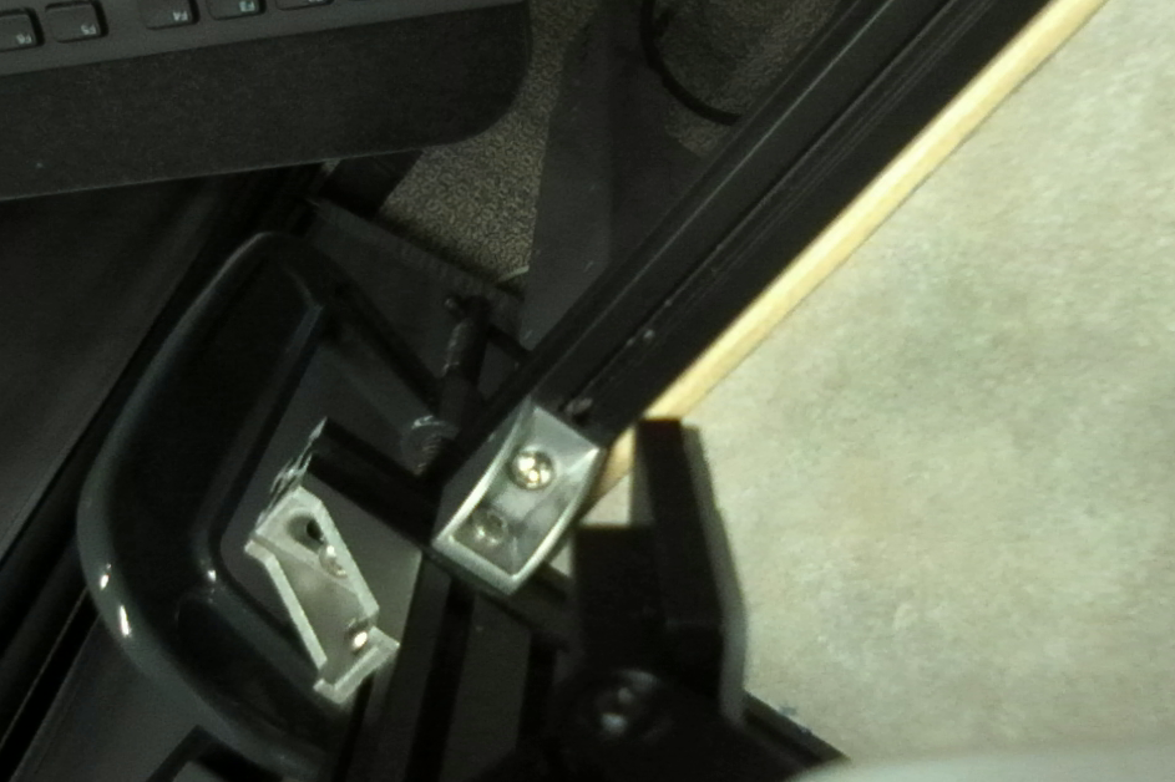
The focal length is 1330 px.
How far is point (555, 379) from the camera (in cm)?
26.0
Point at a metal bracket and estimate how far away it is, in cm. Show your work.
Location: (523, 501)
Endpoints: (465, 571), (572, 426)
Span in pixels = √((572 - 465)² + (571 - 426)²) = 180 px
Real span ≈ 3.5 cm
Distance from the camera = focal length · real span / span in pixels = 1330 · 3.5 / 180 = 25.9 cm
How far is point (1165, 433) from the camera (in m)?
0.250
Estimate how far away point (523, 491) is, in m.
0.263
